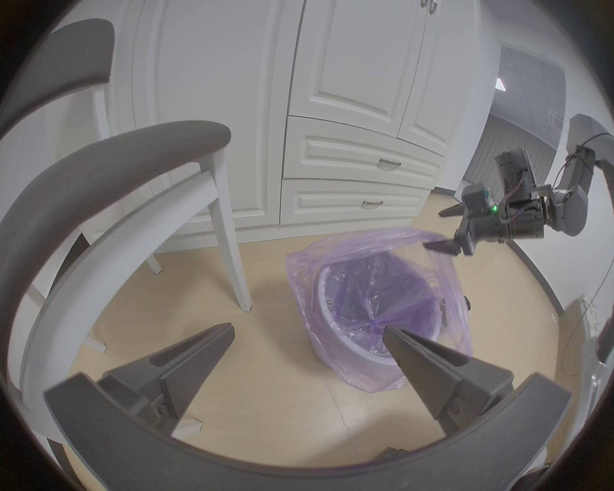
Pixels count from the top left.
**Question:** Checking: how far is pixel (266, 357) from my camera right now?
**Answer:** ~35.5 cm

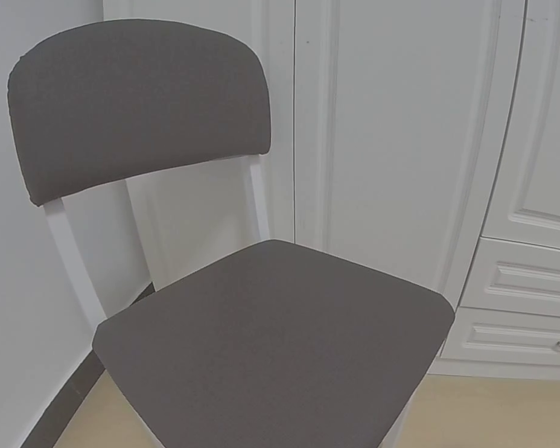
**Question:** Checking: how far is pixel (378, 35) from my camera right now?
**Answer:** ~52.0 cm

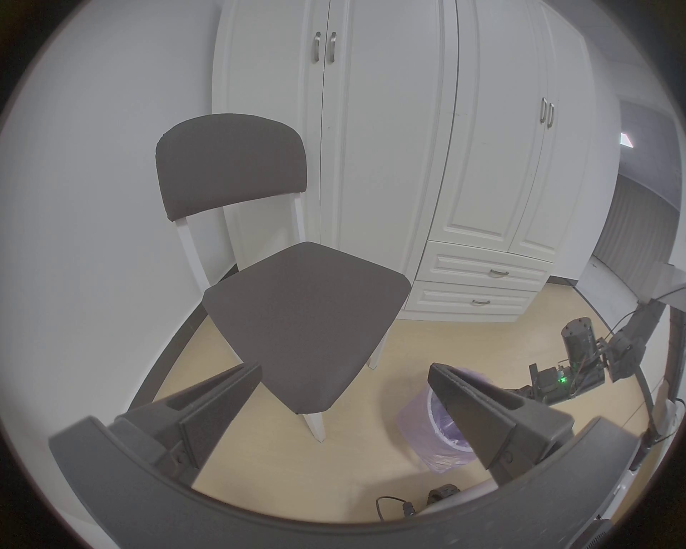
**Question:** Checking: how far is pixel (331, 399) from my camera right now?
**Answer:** ~21.9 cm

